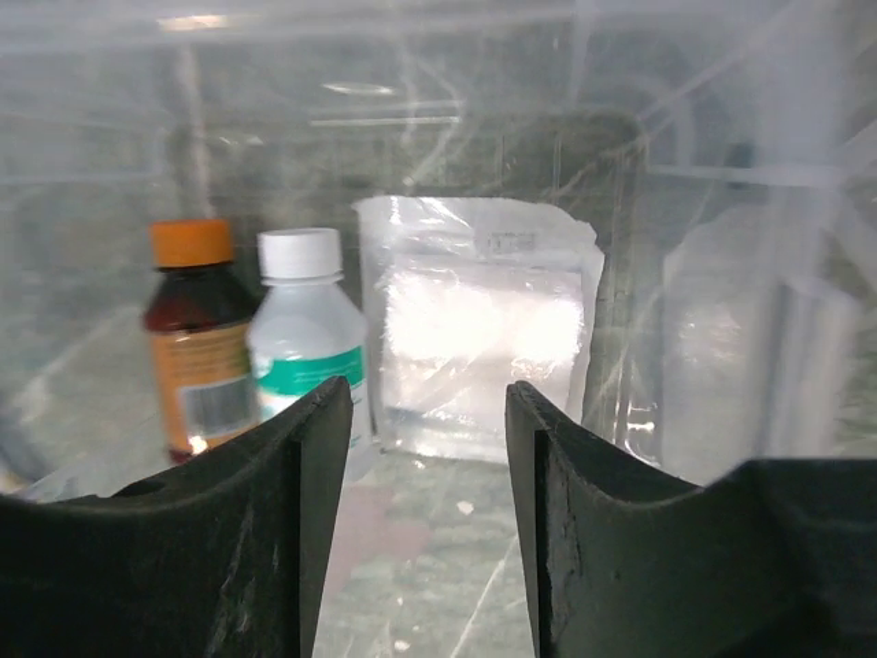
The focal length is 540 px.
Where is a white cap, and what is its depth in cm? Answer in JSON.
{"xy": [303, 252], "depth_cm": 19.3}
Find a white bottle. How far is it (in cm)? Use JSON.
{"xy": [306, 339], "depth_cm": 19.5}
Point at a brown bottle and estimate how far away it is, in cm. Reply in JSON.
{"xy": [196, 318], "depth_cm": 20.2}
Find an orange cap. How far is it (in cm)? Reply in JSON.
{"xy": [184, 243], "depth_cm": 20.0}
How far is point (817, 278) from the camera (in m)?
0.20
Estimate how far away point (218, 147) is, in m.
0.23
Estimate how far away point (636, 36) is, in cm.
18.8
